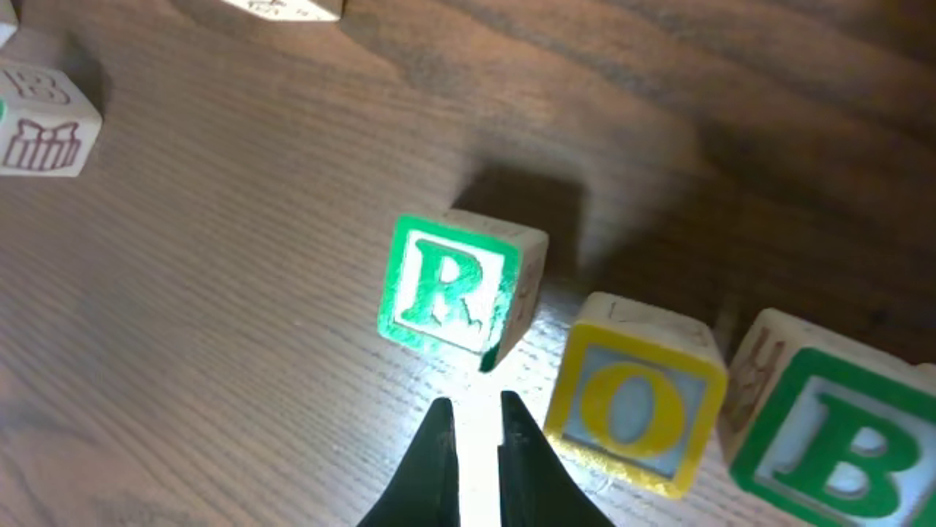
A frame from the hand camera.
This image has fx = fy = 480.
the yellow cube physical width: 0.030 meters.
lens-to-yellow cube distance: 0.092 meters.
